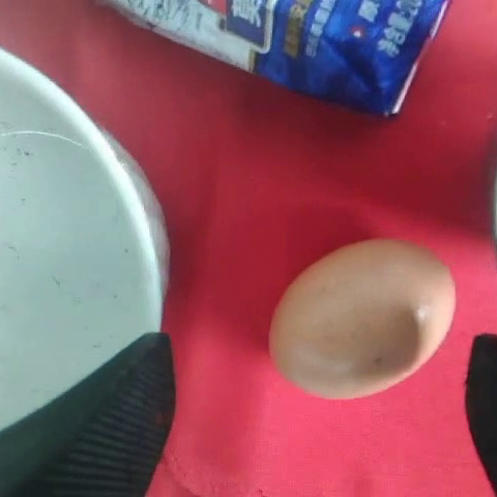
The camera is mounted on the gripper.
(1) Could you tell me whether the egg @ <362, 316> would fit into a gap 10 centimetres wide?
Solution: yes
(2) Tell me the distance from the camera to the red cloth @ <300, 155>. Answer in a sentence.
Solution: Its depth is about 16.5 centimetres.
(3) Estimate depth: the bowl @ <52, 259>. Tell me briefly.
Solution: 18.3 centimetres.
